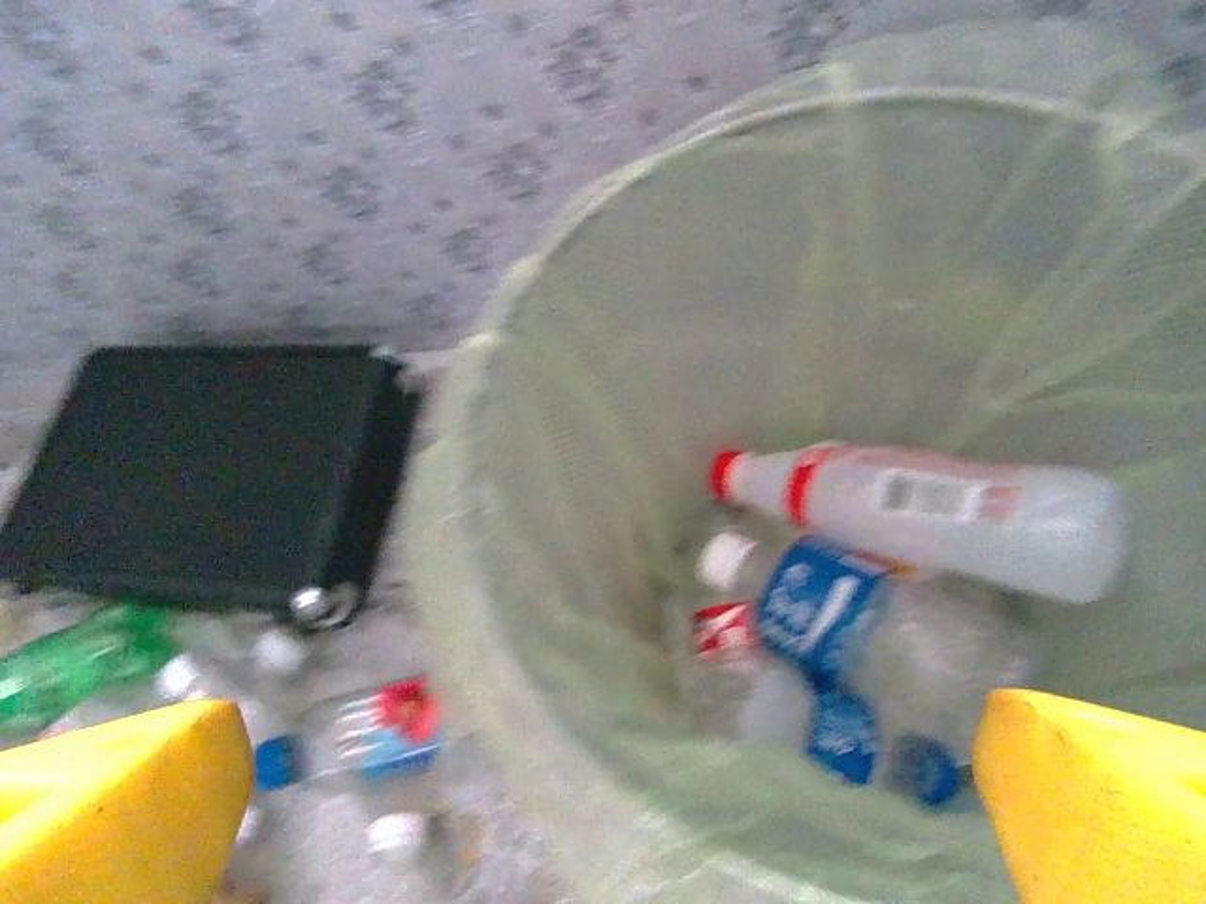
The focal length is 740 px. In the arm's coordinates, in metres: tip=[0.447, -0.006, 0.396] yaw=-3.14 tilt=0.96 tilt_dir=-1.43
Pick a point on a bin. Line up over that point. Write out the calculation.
Bin: pixel (935, 240)
Spot straight below the gripper: (691, 788)
Error right in the picture ≈ 0.109 m
Error up in the picture ≈ 0.206 m
Picture right, in the arm's axes = (cos(yaw), sin(yaw)) = (cos(-3.14), sin(-3.14)) = (-1.000, -0.002)
Picture up, in the arm's axes = (-sin(yaw), cos(yaw)) = (0.002, -1.000)
Move = error right × picture right + error up × picture up = 0.109 × (-1.000, -0.002) + 0.206 × (0.002, -1.000) = (-0.109, -0.206) m
Goal = tip + move = (0.447, -0.006) + (-0.109, -0.206) = (0.338, -0.212) m
Distance to move = √((-0.109)² + (-0.206)²) = 0.233 m
Already lined up (within 0.02 m)? 0.233 ≥ 0.02, so no
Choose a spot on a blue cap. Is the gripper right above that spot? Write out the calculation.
Blue cap: pixel (277, 758)
Spot straight below the gripper: (691, 788)
Error right in the picture ≈ -0.280 m
Error up in the picture ≈ 0.042 m
Picture right, in the arm's axes = (cos(yaw), sin(yaw)) = (cos(-3.14), sin(-3.14)) = (-1.000, -0.002)
Picture up, in the arm's axes = (-sin(yaw), cos(yaw)) = (0.002, -1.000)
Move = error right × picture right + error up × picture up = -0.280 × (-1.000, -0.002) + 0.042 × (0.002, -1.000) = (0.280, -0.041) m
Goal = tip + move = (0.447, -0.006) + (0.280, -0.041) = (0.727, -0.047) m
Distance to move = √(0.280² + (-0.041)²) = 0.283 m
Lined up (within 0.02 m)? 0.283 ≥ 0.02, so no
